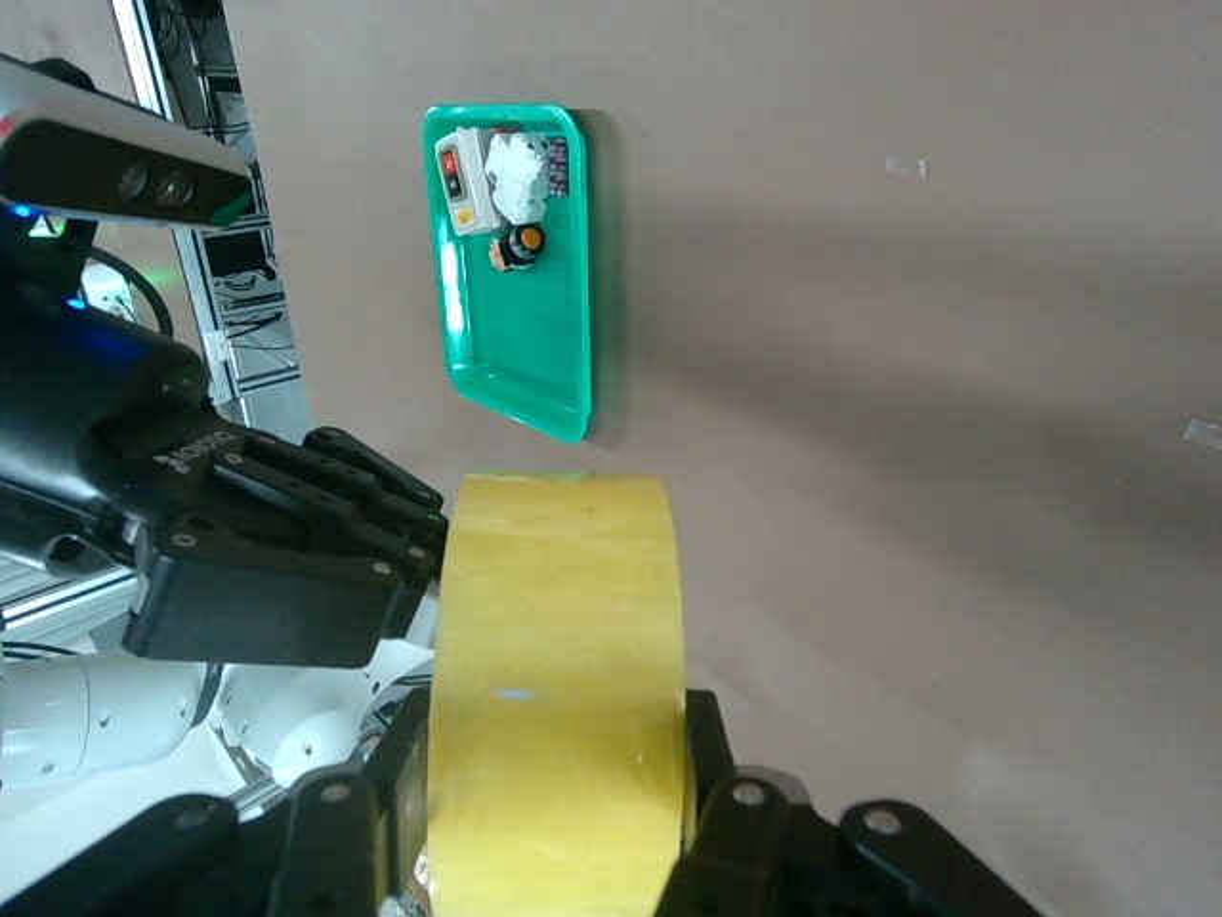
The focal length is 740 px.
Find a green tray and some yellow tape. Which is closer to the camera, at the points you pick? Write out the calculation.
Green tray: at (516, 329), depth ≈ 86.3 cm
Yellow tape: at (558, 677), depth ≈ 14.0 cm
Depths: 14.0 < 86.3
Closer: yellow tape
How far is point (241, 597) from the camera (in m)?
0.195
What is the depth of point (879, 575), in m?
0.609
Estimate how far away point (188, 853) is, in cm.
10.1
